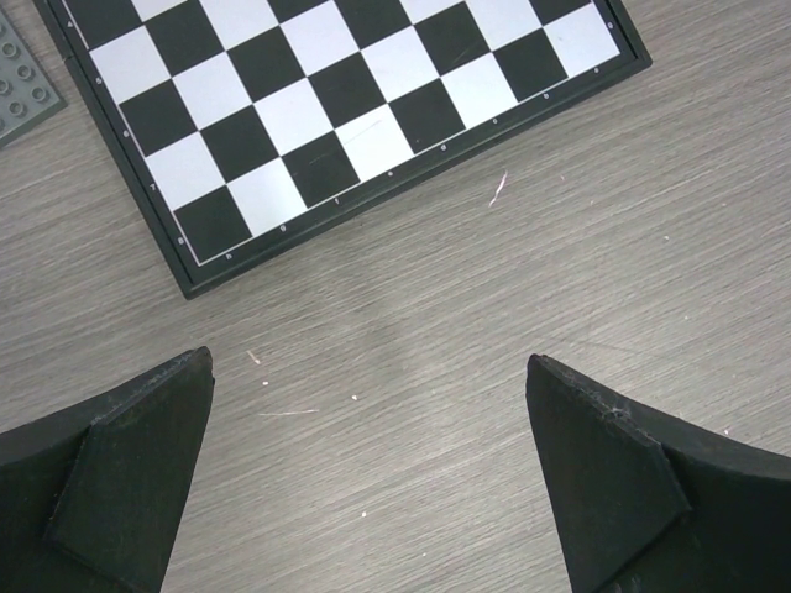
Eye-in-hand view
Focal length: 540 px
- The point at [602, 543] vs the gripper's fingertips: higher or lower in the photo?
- Lower.
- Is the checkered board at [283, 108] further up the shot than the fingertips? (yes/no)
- Yes.
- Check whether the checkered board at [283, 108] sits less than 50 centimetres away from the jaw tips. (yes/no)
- Yes.
